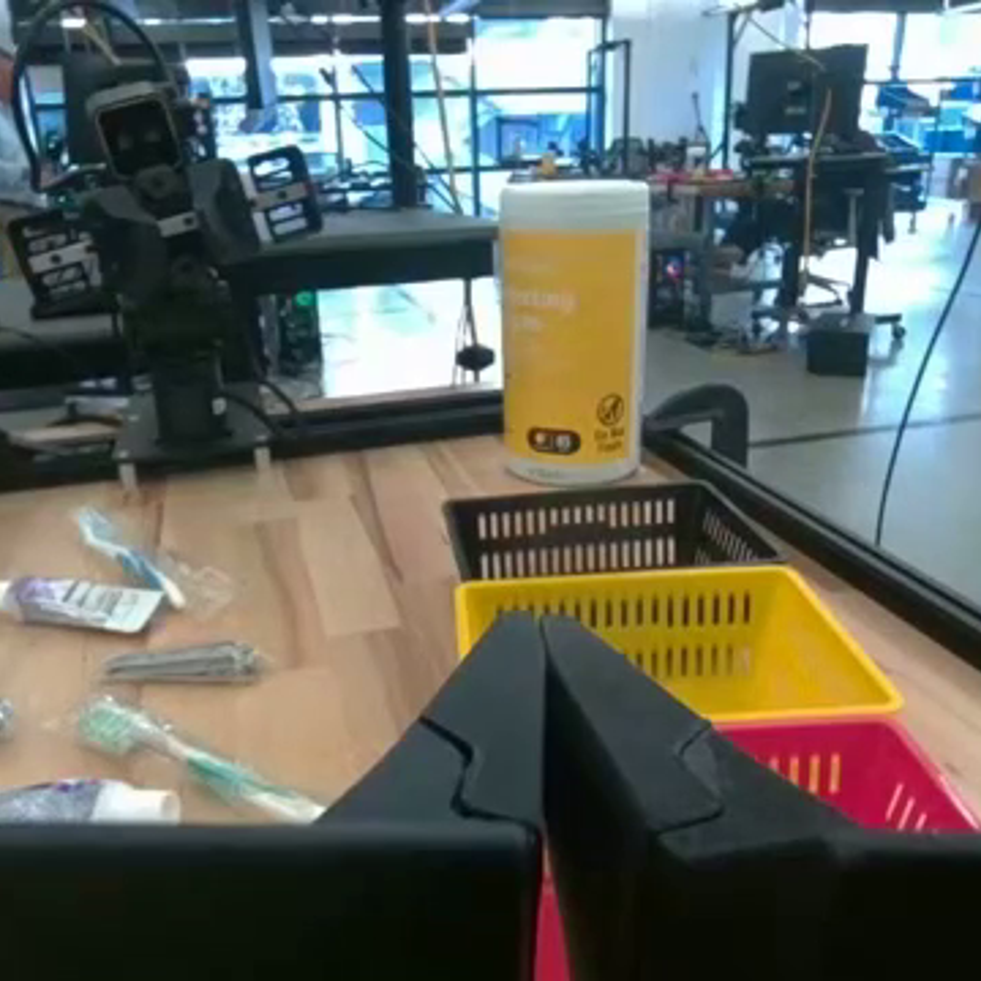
Which of the tube at 44,600 and the yellow basket at 728,630 is closer to the fingertips of the robot arm?

The yellow basket.

What is the separation between the fingertips and the black slotted basket at 663,527?

42.3 cm.

